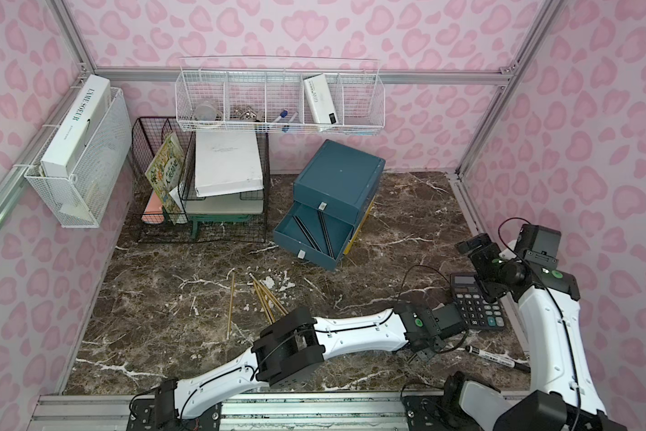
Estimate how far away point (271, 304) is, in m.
0.918
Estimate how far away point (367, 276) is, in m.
0.971
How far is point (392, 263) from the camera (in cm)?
99.6
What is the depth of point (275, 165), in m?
1.237
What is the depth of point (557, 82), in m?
0.851
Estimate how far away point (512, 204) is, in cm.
102.6
